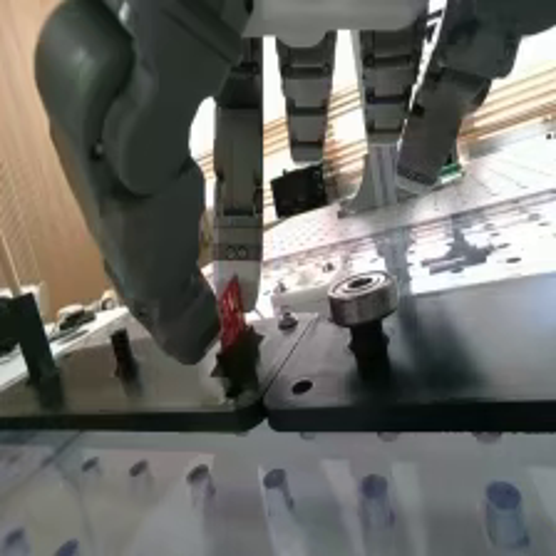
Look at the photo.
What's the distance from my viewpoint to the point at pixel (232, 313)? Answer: I'd estimate 14.7 cm.
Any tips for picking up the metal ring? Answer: Grip its outer rim and lift straight up.
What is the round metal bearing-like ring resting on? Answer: It's sitting on top of a short black post on the dark plate.
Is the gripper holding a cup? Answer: No, there's no cup in it.
